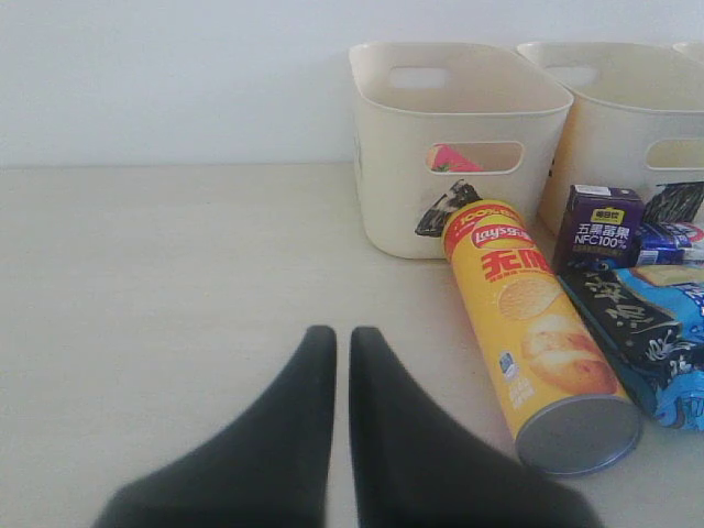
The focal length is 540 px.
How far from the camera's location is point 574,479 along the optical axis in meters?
0.311

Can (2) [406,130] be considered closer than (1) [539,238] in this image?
Yes

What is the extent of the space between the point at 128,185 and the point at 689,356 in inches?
22.20

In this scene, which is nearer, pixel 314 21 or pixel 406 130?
pixel 406 130

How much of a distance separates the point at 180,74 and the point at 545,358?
49.5 centimetres

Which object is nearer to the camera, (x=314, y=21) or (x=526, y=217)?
(x=526, y=217)

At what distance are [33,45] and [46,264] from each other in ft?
0.825

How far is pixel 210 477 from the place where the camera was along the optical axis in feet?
0.214

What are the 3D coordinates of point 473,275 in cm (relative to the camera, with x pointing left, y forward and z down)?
(-9.0, 39.5, 2.6)

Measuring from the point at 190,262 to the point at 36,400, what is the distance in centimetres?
17.2

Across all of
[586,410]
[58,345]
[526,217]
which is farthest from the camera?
[526,217]

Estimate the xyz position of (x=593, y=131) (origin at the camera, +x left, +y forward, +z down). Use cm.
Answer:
(-20.4, 45.8, -9.1)

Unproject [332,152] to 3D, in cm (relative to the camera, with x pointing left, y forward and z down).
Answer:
(2.2, 68.3, -11.0)

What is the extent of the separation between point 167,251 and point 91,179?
201mm

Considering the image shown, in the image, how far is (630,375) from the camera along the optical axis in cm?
34.7

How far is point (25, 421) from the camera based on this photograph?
34.2 cm

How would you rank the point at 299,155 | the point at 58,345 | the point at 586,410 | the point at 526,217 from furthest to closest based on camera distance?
the point at 299,155, the point at 526,217, the point at 58,345, the point at 586,410

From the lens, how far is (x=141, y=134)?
643mm

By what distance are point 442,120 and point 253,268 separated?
0.689 ft

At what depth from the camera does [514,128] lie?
421mm

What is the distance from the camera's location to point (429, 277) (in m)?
0.476

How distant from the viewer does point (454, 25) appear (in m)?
0.618

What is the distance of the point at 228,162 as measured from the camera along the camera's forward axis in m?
0.674
